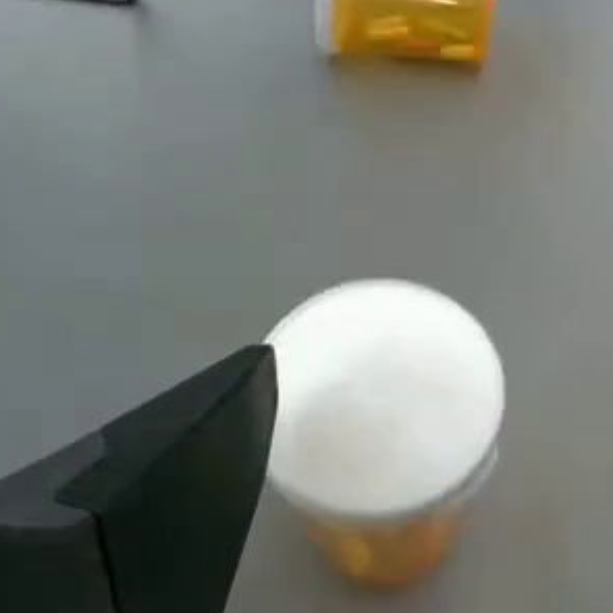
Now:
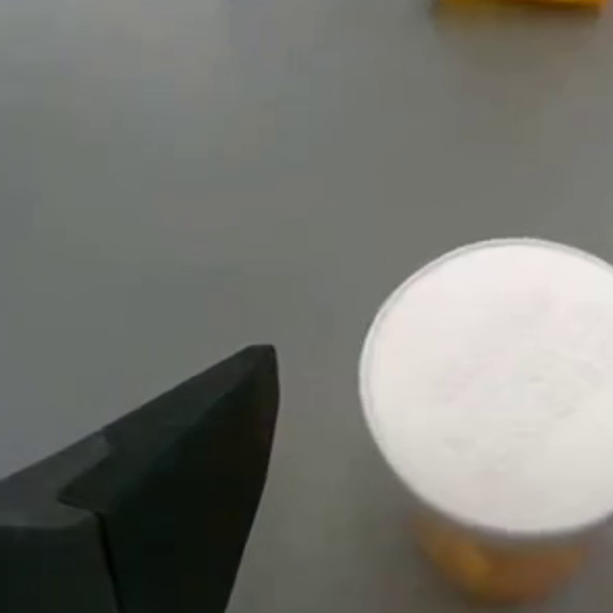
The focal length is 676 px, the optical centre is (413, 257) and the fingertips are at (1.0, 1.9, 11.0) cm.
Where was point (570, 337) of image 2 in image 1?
[408, 362]
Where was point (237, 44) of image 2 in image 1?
[149, 94]
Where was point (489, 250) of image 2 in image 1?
[362, 289]
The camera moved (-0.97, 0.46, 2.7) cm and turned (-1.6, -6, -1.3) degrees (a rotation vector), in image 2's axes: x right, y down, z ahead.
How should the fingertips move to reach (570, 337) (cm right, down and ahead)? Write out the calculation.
In image 1: (408, 362)
Lens distortion: small
Corrected for the turn = (408, 362) rotated by (1.6, 6, 1.3) degrees = (477, 344)
Parallax in x = 477 - 570 = -93 px
Pixels from centre = 477 - 413 = 64 px
Depth = (focal length · move right - pixels from centre · move ahead) / parallax = (676 · (-0.97) - 64 · 2.7) / (-93) = (-655.72 - 172.8) / (-93) = -828.52 / (-93) = 8.9 cm
Right of the camera = (x - centre x) · depth / focal length = (570 - 413) · 8.9 / 676 = 2.1 cm
Down from the camera = (y - centre y) · depth / focal length = (337 - 257) · 8.9 / 676 = 1.1 cm
From the fingertips = (right, down, depth) - fingertips = (2.1, 1.1, 8.9) - (1.0, 1.9, 11.0) = (1.1, -0.8, -2.1) cm
Between the fingers? maybe
